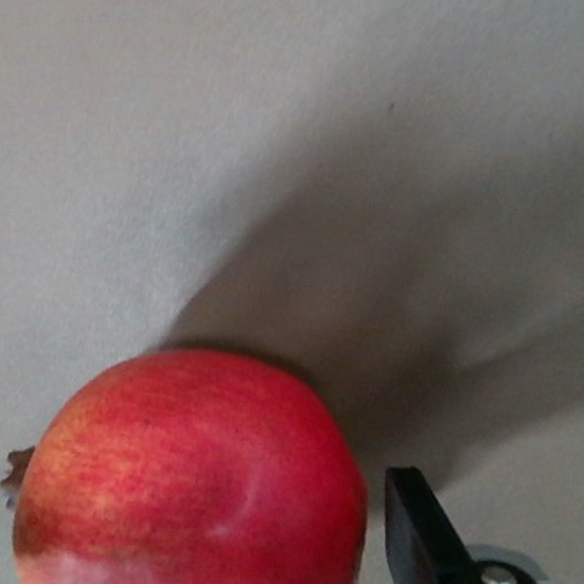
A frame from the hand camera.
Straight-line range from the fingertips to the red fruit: 3.7 cm.
